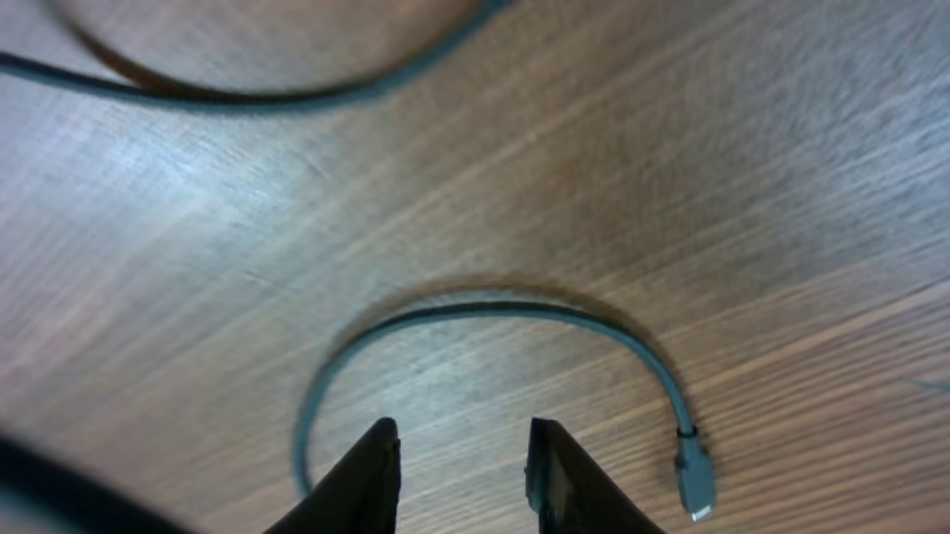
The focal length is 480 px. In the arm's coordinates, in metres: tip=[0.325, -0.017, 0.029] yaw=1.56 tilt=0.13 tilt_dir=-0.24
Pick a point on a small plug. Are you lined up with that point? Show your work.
Small plug: at (693, 465)
Where the gripper would land: (475, 310)
Gap right in the picture ≈ 0.074 m
Gap up in the picture ≈ -0.061 m
Picture right, in the arm's axes = (cos(yaw), sin(yaw)) = (cos(1.56), sin(1.56)) = (0.011, 1.000)
Picture up, in the arm's axes = (-sin(yaw), cos(yaw)) = (-1.000, 0.011)
Move = gap right × picture right + gap up × picture up = 0.074 × (0.011, 1.000) + (-0.061) × (-1.000, 0.011) = (0.062, 0.073) m
Target = tip + move = (0.325, -0.017) + (0.062, 0.073) = (0.387, 0.056) m
Length of the move = √(0.062² + 0.073²) = 0.096 m
Lined up (within 0.02 m)? 0.096 ≥ 0.02, so no
